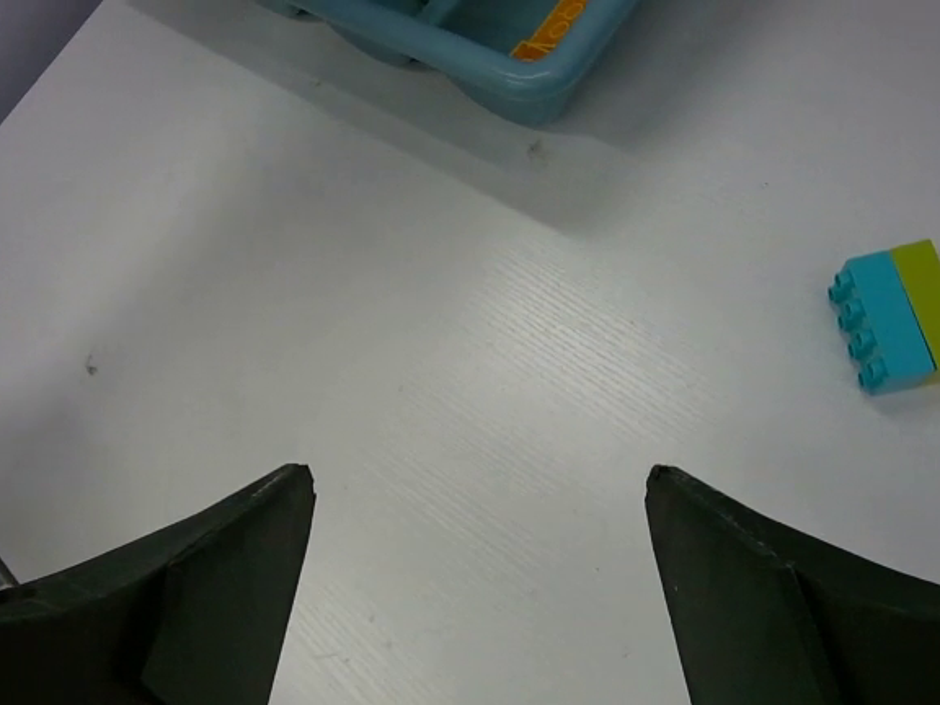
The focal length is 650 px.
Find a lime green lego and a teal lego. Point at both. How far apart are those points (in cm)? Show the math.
Lime green lego: at (935, 305), depth: about 29.4 cm
Teal lego: at (878, 322), depth: about 29.9 cm
Difference in the image plane: about 2.5 cm
Depth difference = 29.9 - 29.4 = 0.5 cm
Total distance = sqrt(difference in the image plane^2 + depth difference^2) = sqrt(2.5^2 + 0.5^2) = 2.5 cm
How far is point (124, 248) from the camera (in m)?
0.50
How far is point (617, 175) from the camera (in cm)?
39.5
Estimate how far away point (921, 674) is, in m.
0.06
